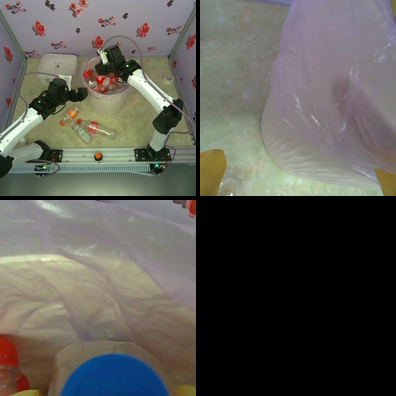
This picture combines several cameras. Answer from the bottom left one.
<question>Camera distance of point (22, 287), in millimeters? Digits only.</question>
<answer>107</answer>
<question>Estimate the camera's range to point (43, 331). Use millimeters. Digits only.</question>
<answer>143</answer>
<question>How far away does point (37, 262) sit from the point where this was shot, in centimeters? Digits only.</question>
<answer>9.4</answer>
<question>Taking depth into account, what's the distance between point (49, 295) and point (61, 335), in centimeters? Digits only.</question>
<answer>3.9</answer>
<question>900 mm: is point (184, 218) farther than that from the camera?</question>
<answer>no</answer>
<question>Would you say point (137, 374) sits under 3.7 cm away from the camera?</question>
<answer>no</answer>
